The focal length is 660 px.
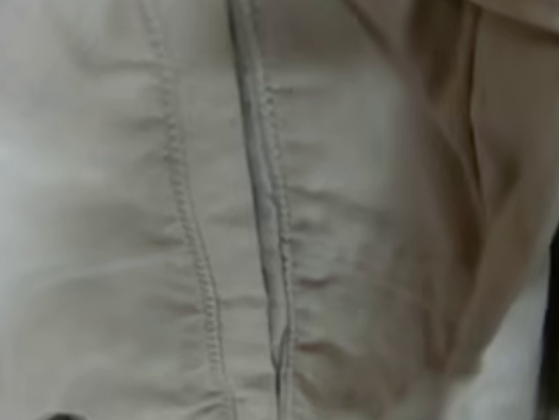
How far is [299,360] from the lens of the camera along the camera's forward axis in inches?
8.41

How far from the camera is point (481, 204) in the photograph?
7.60 inches

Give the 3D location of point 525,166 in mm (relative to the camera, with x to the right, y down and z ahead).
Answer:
(71, -12, 181)

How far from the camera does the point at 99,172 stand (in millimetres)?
206

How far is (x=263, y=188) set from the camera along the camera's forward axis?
0.656 feet

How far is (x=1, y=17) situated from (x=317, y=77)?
0.09 m

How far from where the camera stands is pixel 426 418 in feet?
0.68

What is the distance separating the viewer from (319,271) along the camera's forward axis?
0.20 m

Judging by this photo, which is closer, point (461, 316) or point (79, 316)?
point (461, 316)

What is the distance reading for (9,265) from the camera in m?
0.22

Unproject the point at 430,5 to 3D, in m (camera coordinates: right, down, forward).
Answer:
(0.043, -0.057, 0.181)

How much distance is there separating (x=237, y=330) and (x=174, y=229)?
0.125 feet

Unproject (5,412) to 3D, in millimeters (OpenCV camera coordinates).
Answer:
(-92, 69, 233)

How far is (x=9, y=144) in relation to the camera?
20.6 cm

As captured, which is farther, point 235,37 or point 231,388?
point 231,388

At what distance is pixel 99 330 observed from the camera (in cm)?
22.1

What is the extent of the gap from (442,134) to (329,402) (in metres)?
0.10

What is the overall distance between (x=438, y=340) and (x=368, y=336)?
0.074ft

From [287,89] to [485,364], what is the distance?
103 millimetres

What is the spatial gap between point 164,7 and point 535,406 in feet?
0.54
